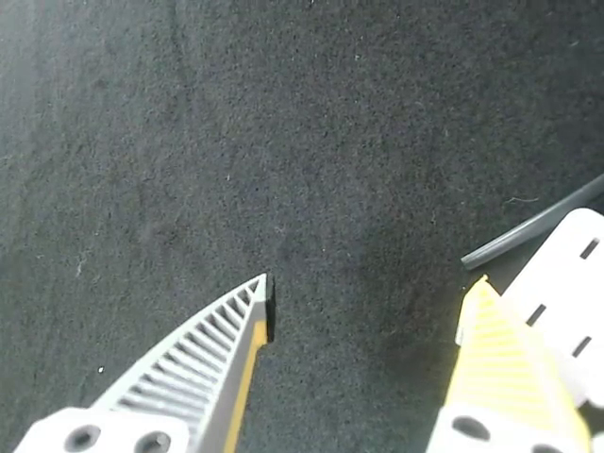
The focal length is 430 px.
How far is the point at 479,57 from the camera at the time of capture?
0.504ft

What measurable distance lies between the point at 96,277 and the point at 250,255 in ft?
0.277

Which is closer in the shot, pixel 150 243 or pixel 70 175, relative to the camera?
pixel 150 243

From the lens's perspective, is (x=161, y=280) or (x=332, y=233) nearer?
(x=332, y=233)

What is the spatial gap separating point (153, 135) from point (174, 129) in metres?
0.012

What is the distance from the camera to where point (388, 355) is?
0.146 m

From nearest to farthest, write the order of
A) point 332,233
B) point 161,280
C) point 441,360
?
1. point 441,360
2. point 332,233
3. point 161,280

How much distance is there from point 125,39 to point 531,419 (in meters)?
0.244

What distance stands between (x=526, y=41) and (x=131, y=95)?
17.9 centimetres

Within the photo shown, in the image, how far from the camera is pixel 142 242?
0.200 metres

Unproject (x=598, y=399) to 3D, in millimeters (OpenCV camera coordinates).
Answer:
(76, 45, 106)

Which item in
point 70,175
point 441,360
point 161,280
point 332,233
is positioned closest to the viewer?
point 441,360

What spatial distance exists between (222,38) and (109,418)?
0.584 feet

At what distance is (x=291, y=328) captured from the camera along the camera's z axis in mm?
162

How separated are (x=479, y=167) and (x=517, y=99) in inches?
1.03

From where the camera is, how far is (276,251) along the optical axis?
0.170 meters

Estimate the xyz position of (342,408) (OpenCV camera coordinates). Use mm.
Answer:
(17, 64, 148)

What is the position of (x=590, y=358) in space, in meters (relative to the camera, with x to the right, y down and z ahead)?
(0.075, 0.034, 0.107)

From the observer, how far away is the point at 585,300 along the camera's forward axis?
0.363ft

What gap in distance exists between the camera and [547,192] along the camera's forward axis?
0.447 ft

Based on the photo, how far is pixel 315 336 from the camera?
0.157 m

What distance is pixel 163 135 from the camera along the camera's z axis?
207 millimetres

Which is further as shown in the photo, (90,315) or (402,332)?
(90,315)
